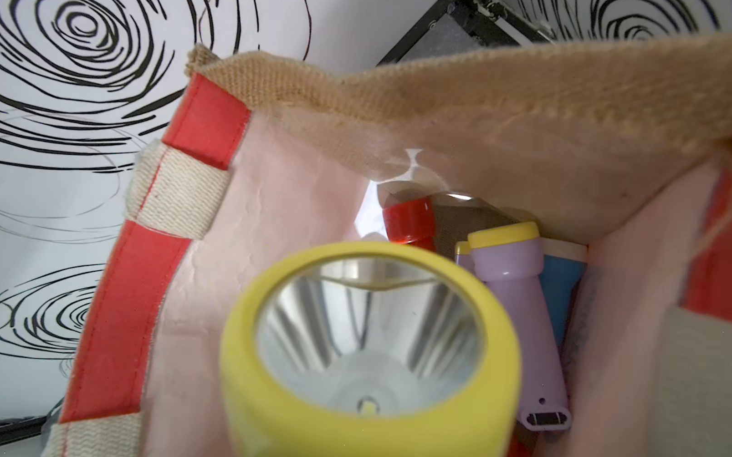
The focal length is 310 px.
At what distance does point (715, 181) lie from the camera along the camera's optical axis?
0.066 metres

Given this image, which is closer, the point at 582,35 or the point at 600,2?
the point at 600,2

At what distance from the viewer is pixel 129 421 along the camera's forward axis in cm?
15.1

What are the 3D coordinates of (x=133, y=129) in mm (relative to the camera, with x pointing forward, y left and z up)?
(336, 262, 104)

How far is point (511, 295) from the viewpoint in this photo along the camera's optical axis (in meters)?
0.204

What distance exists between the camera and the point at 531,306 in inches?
7.92

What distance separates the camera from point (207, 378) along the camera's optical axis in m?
0.185

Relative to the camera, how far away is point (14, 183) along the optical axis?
32.5cm

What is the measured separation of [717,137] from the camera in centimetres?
6.2

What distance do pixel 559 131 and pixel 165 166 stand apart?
15.4cm

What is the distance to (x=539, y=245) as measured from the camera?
20.2cm

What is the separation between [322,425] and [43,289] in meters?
0.620

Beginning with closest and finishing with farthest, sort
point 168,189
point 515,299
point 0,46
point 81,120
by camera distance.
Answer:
1. point 168,189
2. point 515,299
3. point 0,46
4. point 81,120

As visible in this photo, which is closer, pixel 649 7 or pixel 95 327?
pixel 95 327

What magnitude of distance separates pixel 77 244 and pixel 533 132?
0.566 meters

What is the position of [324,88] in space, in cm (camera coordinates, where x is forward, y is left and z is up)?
(10.2, 1.4, 4.4)

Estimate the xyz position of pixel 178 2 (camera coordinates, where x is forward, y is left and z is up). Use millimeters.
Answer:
(268, 169, 191)

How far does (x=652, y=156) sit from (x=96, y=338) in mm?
224

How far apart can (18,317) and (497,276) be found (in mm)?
706

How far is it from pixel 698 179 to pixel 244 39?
1.193 feet

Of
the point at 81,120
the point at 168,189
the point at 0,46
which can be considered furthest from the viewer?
the point at 81,120

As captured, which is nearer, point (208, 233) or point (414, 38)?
point (208, 233)

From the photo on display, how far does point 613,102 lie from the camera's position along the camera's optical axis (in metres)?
0.067
